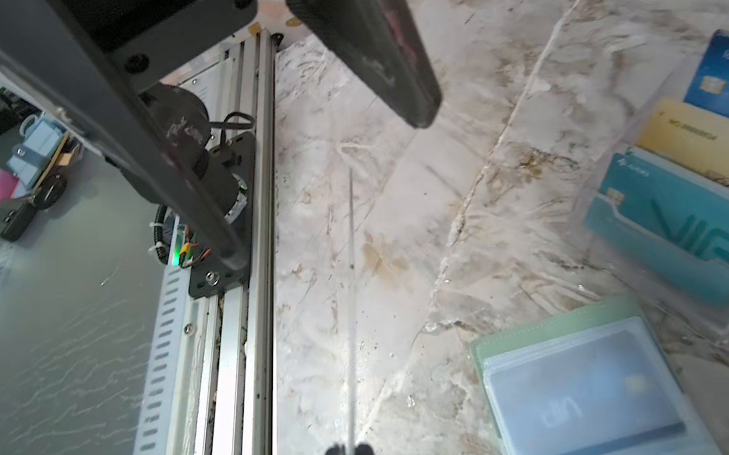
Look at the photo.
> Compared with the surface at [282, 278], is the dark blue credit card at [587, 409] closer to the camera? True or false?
true
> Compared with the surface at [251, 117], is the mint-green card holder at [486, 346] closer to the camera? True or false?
true
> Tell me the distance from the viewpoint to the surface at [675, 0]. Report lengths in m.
0.364
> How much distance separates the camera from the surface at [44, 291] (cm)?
53.9
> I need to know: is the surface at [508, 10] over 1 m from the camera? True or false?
false
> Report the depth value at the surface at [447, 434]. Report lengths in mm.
273
